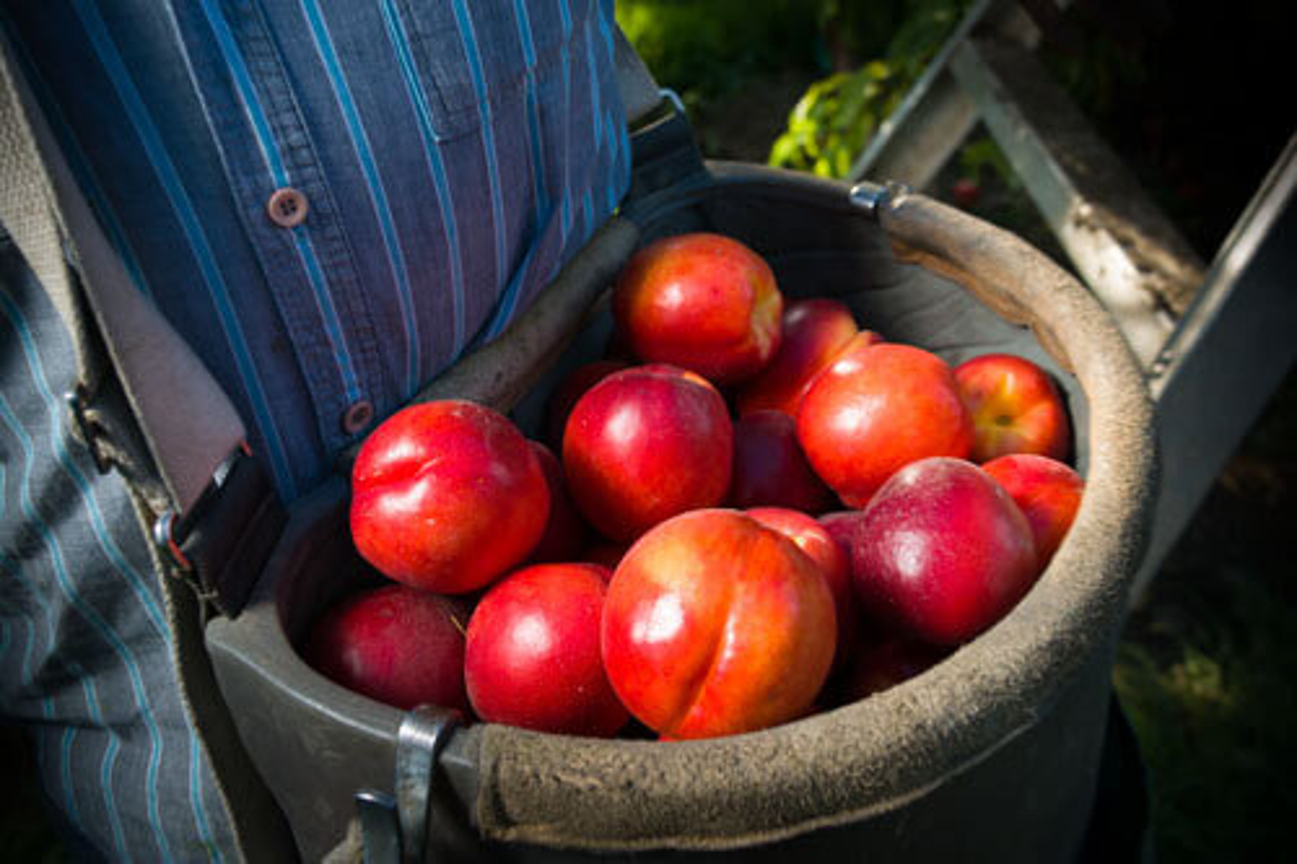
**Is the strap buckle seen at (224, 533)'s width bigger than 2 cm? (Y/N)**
Y

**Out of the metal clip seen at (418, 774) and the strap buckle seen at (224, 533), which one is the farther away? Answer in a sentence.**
From the camera's viewpoint, the farther of the metal clip seen at (418, 774) and the strap buckle seen at (224, 533) is the strap buckle.

